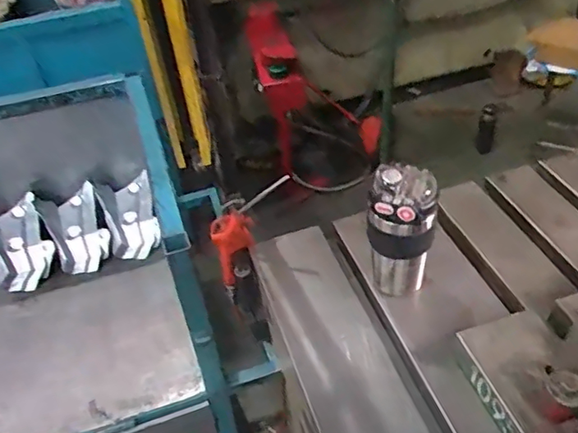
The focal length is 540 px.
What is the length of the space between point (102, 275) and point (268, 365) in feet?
1.472

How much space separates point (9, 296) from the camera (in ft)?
3.908

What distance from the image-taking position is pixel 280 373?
1.056 metres

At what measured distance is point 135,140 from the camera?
4.119 ft

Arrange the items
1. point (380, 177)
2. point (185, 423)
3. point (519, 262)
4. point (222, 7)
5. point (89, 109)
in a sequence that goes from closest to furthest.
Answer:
1. point (380, 177)
2. point (519, 262)
3. point (185, 423)
4. point (89, 109)
5. point (222, 7)

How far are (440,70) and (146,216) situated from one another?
160.5cm

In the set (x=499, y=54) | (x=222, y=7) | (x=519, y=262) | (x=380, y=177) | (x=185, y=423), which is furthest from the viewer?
(x=499, y=54)

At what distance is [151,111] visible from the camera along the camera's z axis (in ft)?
3.973

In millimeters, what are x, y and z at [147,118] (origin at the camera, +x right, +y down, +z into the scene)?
(-319, -221, 1227)

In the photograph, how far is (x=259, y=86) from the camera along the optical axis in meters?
1.767

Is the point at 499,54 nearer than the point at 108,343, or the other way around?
the point at 108,343

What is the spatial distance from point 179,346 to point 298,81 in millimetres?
1007

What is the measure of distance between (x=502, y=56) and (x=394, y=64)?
53.4cm

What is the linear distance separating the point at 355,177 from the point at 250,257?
1.582 meters

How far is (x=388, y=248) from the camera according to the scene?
687mm

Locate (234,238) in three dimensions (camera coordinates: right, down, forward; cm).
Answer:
(-8.2, 3.2, 81.3)

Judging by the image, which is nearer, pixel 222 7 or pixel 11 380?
pixel 11 380

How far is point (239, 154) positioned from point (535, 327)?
1.720 meters

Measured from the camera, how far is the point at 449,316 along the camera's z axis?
2.288 feet

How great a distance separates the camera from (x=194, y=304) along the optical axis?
2.929 feet

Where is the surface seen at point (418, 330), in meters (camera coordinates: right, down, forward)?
(0.168, 0.149, 0.707)

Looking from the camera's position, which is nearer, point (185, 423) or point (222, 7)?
point (185, 423)

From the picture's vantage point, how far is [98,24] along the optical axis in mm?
1310
